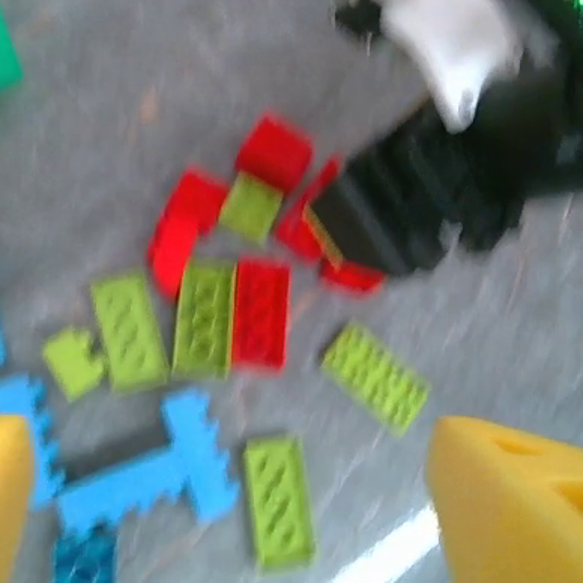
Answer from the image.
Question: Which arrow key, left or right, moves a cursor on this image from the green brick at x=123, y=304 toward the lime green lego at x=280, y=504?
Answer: right

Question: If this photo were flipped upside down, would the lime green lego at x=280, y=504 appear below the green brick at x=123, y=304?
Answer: no

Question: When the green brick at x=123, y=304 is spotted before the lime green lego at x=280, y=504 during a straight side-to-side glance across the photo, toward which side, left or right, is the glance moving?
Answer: right

